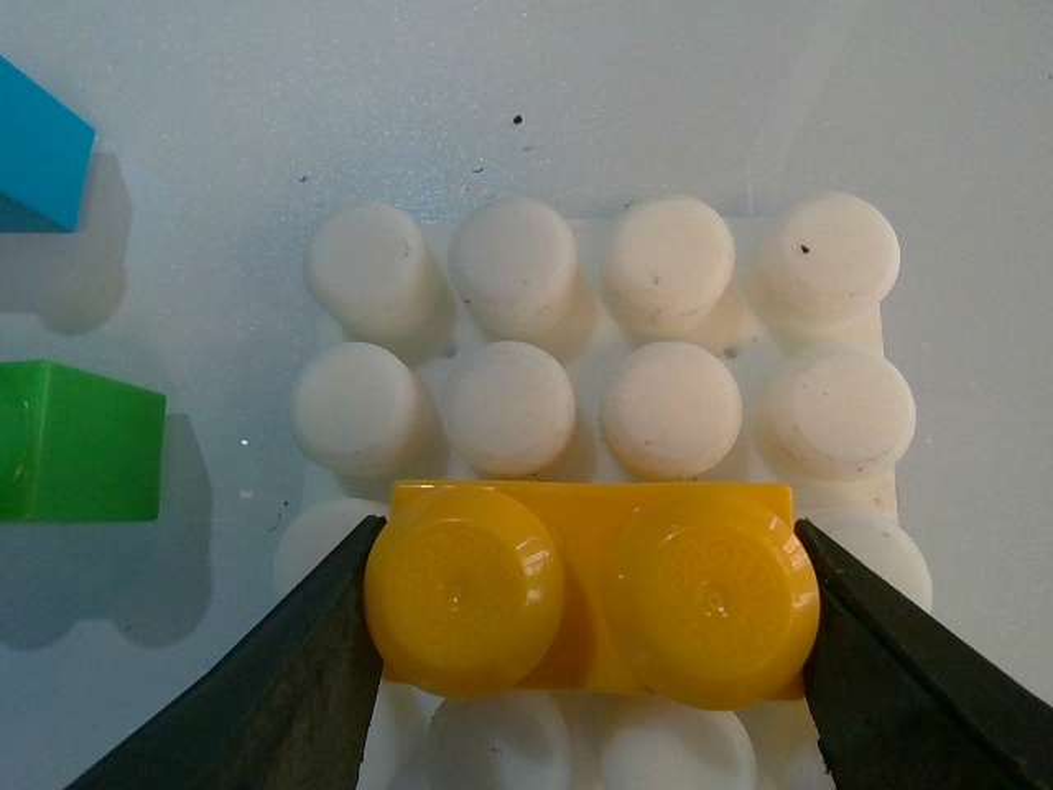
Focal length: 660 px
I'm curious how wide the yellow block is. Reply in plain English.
The width of the yellow block is 2.8 cm.
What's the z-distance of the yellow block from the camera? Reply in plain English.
The picture puts the yellow block at a depth of 8.9 cm.
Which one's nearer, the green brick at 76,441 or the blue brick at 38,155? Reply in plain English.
Of the green brick at 76,441 and the blue brick at 38,155, the shallower in depth is the green brick.
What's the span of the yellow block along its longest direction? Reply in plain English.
Judging from the image, the yellow block is about 5.5 cm long.
